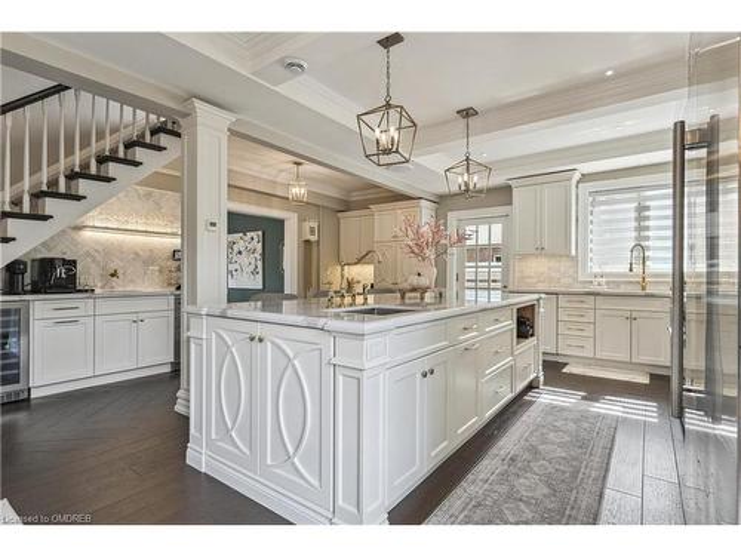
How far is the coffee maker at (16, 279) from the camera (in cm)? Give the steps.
Endpoints: (15, 259), (14, 294)
Real size ≈ 33.5 cm
Size in pixels = sqrt((15 - 14)^2 + (294 - 259)^2) = 35 px
Focal length ≈ 390 px
Depth = focal length * real size / size in pixels = 390 * 33.5 / 35 = 373.3 cm
